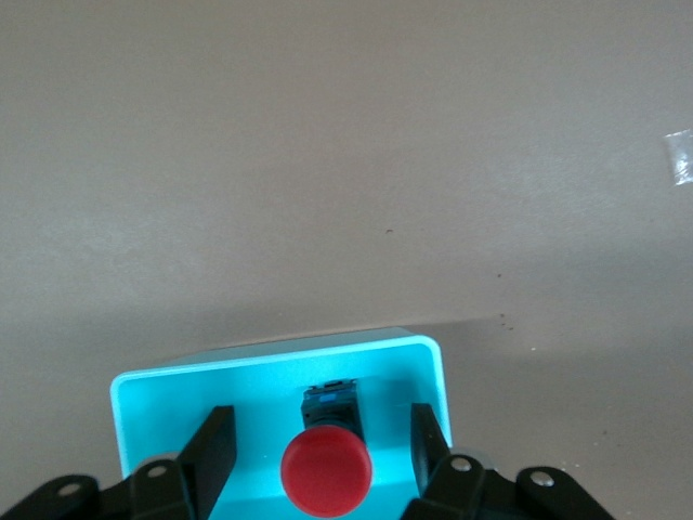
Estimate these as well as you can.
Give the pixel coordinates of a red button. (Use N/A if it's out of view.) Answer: (325, 469)
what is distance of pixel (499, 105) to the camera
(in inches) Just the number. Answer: 9.4
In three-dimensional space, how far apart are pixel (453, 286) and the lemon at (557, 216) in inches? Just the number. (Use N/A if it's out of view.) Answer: N/A
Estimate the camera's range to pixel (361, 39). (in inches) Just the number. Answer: 9.5
